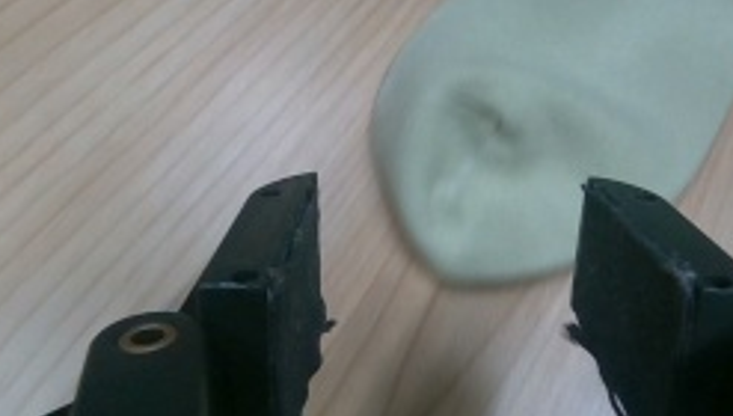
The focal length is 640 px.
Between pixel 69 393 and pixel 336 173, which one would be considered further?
pixel 336 173

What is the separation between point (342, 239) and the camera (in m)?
0.133

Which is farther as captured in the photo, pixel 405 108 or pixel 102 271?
pixel 405 108

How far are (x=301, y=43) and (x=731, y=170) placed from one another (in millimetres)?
111

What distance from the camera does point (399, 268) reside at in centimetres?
13.1

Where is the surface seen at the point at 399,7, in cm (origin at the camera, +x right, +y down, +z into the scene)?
(0.9, -5.3, 17.0)

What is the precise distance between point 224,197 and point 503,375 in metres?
0.067

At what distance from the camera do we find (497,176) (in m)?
0.141

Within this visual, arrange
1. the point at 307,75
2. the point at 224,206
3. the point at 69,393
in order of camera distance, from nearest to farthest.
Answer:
the point at 69,393 < the point at 224,206 < the point at 307,75

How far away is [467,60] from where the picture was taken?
152 millimetres

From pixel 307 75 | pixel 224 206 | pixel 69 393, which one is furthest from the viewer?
pixel 307 75

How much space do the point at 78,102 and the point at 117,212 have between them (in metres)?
0.030

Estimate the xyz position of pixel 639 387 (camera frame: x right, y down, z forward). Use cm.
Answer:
(3.4, 2.2, 7.8)

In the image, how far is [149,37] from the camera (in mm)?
155

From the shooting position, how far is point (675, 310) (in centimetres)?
7.1

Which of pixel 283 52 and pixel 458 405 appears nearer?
pixel 458 405

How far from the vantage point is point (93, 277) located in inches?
4.85

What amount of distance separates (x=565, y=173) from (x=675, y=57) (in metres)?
0.057

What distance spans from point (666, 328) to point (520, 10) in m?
0.121

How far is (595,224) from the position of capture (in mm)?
91

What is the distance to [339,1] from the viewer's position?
0.168 meters

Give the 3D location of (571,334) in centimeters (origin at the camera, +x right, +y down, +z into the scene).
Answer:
(4.1, 2.5, 12.6)

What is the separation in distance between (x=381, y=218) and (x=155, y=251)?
4.6 centimetres
